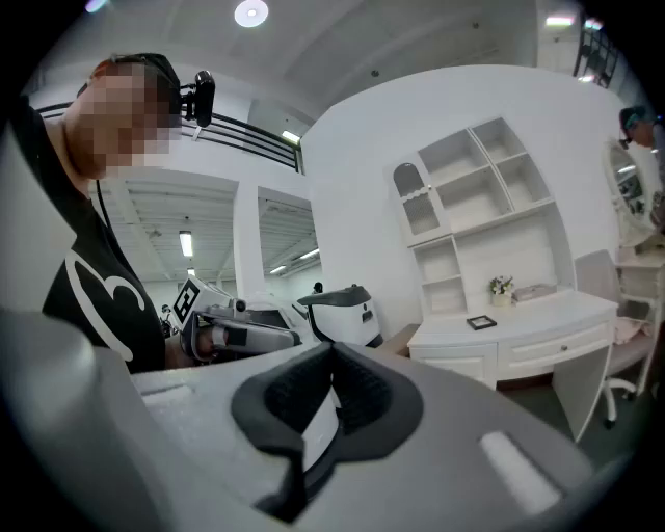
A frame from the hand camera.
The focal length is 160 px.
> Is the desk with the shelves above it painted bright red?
No, the desk and its shelves are white.
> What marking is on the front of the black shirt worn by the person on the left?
A curved white line design
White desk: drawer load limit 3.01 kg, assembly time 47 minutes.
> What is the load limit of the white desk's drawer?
3.01 kg
> How far is the point at [338, 312] from me, looking through this camera?
1.029 m
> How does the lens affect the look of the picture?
The wide fisheye lens bends straight lines and leaves dark, rounded corners.
